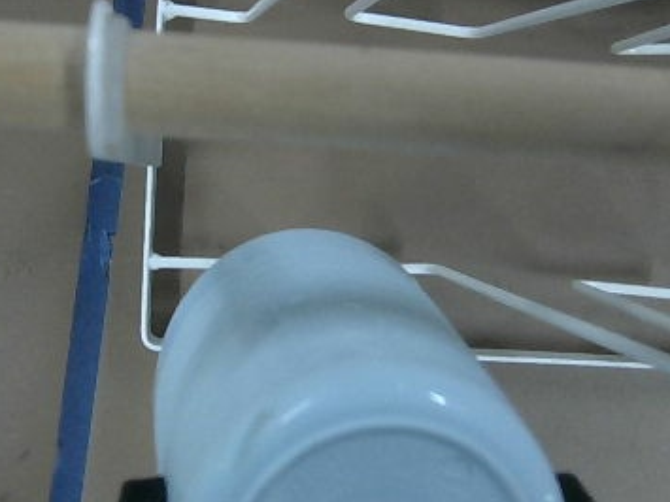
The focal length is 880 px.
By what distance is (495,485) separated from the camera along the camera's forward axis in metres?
0.129

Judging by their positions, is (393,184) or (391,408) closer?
(391,408)

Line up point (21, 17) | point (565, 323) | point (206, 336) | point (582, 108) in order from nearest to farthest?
point (582, 108) → point (206, 336) → point (21, 17) → point (565, 323)

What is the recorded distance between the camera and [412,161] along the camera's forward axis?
28.4 centimetres

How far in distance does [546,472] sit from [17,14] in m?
0.210

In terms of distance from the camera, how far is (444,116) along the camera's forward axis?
0.358 feet

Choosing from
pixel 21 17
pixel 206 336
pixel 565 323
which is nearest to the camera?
pixel 206 336

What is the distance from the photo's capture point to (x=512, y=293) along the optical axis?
293mm

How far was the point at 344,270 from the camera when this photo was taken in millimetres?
171

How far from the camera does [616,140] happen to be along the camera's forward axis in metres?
0.114

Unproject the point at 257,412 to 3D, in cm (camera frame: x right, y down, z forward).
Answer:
(-1.1, 2.3, 12.7)

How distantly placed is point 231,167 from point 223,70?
173 millimetres

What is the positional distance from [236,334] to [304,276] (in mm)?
20

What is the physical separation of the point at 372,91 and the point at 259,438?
0.169 ft

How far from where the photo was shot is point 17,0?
26.2 centimetres

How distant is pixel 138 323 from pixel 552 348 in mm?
135

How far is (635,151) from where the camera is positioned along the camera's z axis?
0.378ft

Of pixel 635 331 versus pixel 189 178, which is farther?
pixel 635 331

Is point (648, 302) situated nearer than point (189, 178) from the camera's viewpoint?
No

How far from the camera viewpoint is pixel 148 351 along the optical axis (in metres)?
0.278

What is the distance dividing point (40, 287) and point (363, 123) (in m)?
0.191

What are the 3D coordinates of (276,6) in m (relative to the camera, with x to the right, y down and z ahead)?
(-0.019, -0.077, 0.274)

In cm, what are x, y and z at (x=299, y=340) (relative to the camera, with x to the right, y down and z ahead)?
(-0.6, 1.4, 14.0)
